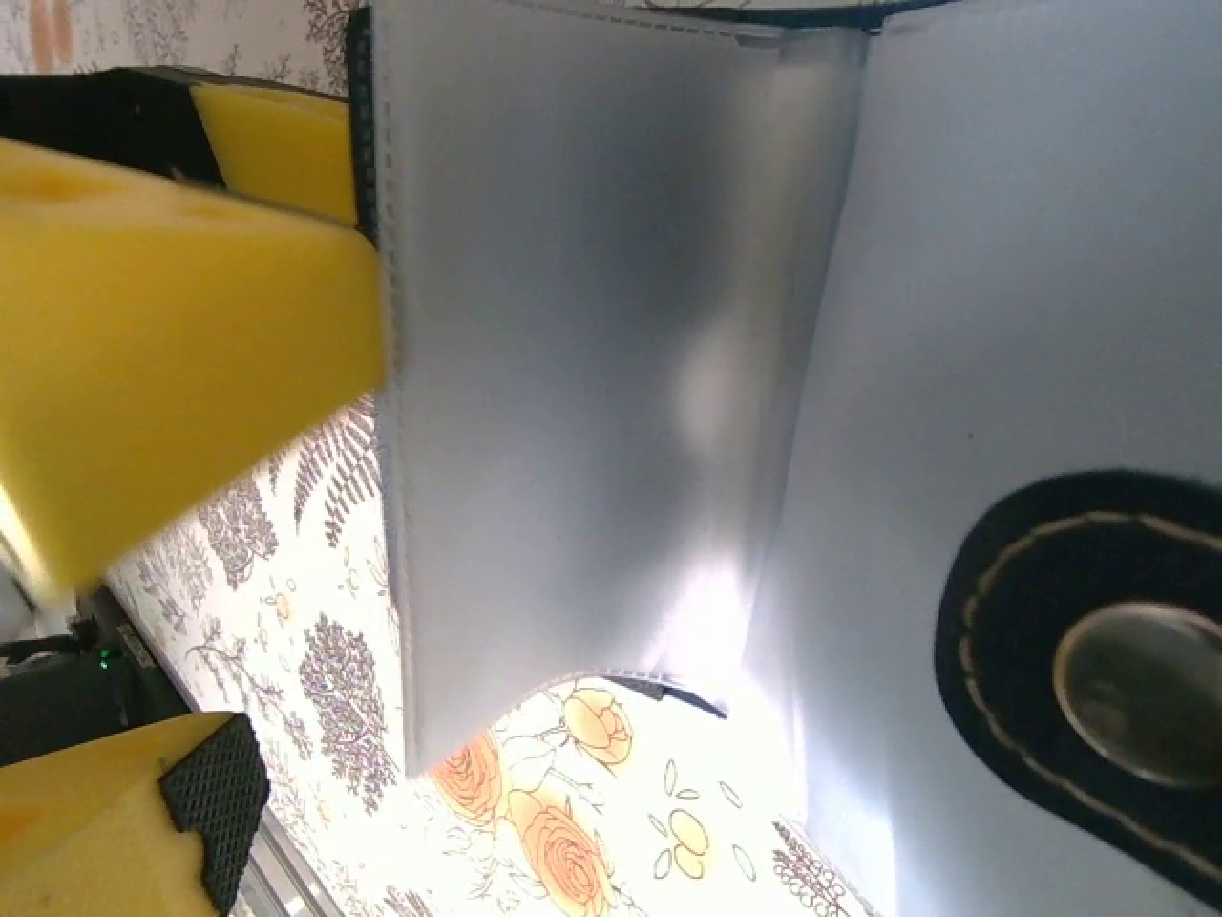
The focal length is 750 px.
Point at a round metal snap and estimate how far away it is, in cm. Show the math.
Pixel: (1131, 669)
Endpoints: (1137, 602), (1137, 776)
Span in the image = 776 - 602 = 174 px
True span ≈ 1.8 cm
Depth = focal length · true span / span in the image = 750 · 1.8 / 174 = 7.8 cm
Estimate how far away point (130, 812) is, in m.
0.07
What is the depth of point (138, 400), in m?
0.06
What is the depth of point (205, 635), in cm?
31.6
